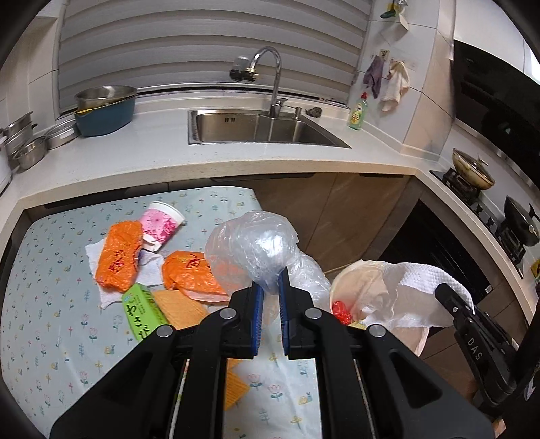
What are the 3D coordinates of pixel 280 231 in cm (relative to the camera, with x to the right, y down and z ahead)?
(0.6, 0.7, 12.5)

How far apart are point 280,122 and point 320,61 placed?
1.537ft

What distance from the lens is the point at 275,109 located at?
0.857 metres

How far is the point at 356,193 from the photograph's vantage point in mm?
750

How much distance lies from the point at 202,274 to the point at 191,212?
7.11 inches

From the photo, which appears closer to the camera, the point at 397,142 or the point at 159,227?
the point at 159,227

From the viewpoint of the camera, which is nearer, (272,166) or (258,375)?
(258,375)

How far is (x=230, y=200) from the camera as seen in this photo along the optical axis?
1.514ft

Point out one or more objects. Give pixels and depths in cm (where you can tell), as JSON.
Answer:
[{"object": "bin", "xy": [354, 280], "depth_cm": 43.7}, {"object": "flowered tablecloth", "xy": [51, 304]}, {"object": "pink paper cup", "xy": [160, 225], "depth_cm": 33.1}, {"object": "crumpled clear plastic bag", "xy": [251, 248]}, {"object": "orange cloth", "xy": [182, 307], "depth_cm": 23.3}, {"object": "green box", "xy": [142, 311], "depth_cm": 21.4}]

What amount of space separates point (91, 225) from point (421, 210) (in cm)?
122.1

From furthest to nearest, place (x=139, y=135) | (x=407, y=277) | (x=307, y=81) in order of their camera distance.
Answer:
(x=307, y=81)
(x=139, y=135)
(x=407, y=277)

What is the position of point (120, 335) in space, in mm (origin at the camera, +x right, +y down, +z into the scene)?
(-212, 164, 203)

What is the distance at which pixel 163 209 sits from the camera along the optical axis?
0.350m

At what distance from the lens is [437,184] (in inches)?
27.66

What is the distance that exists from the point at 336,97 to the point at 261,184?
3.095 ft

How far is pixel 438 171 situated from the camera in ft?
2.900

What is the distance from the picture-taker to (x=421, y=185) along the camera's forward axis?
79.0 cm

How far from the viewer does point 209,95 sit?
82.0cm
